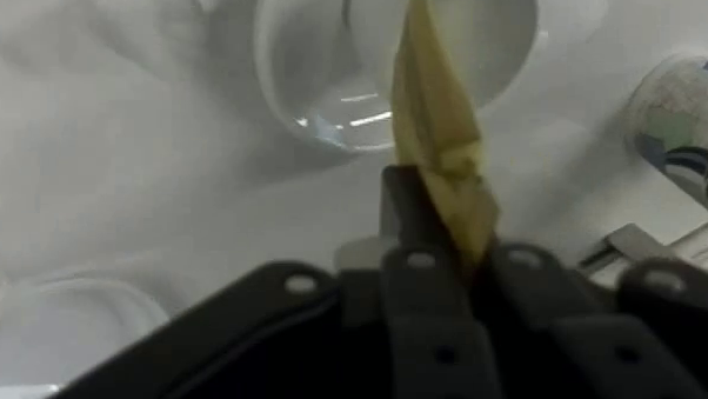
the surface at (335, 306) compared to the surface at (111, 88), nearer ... surface at (335, 306)
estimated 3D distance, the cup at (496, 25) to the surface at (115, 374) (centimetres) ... 23.4
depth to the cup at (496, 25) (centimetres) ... 30.7
